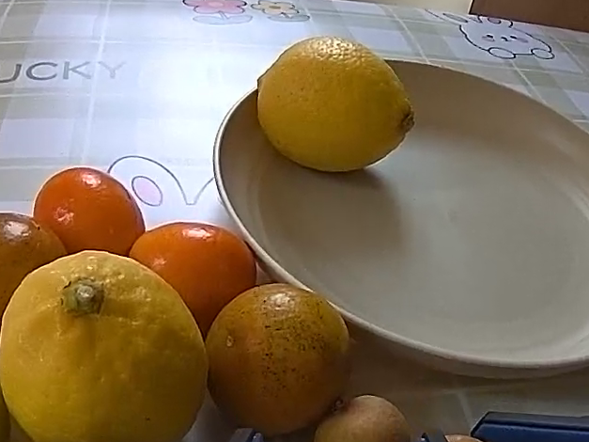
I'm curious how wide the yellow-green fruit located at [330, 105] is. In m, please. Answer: 0.058 m
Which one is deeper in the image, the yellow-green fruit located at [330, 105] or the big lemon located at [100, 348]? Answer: the yellow-green fruit
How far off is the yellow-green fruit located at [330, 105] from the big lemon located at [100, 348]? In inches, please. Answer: 5.9 in
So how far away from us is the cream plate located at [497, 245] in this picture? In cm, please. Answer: 28.6 cm
